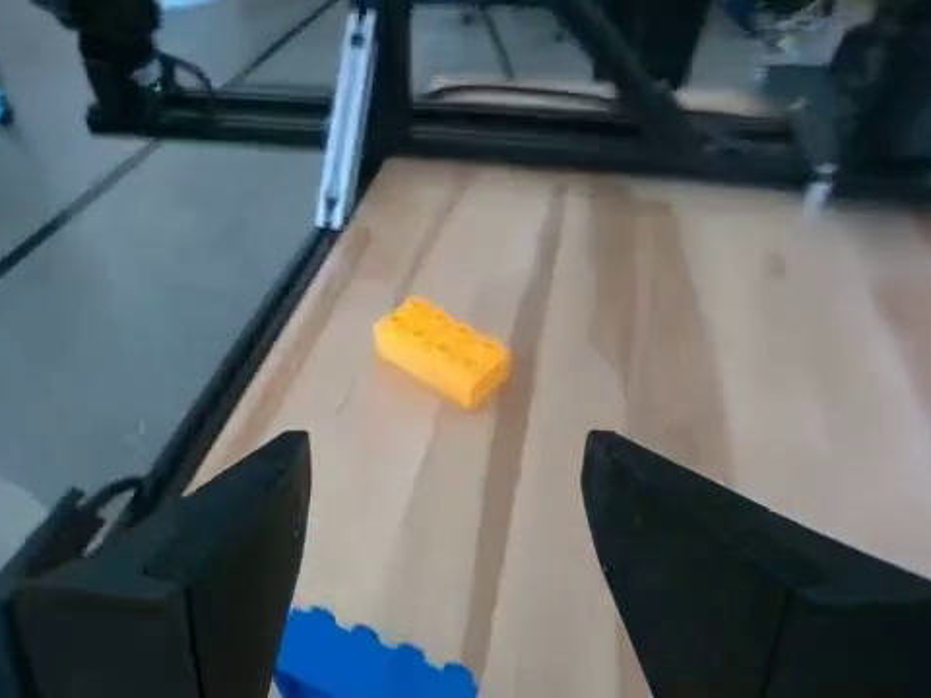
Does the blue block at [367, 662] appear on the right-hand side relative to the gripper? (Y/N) N.
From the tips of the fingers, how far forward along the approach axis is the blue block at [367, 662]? 5.1 cm.
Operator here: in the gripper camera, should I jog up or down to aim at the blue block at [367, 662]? Down.
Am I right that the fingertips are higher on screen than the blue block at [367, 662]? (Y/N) Y.
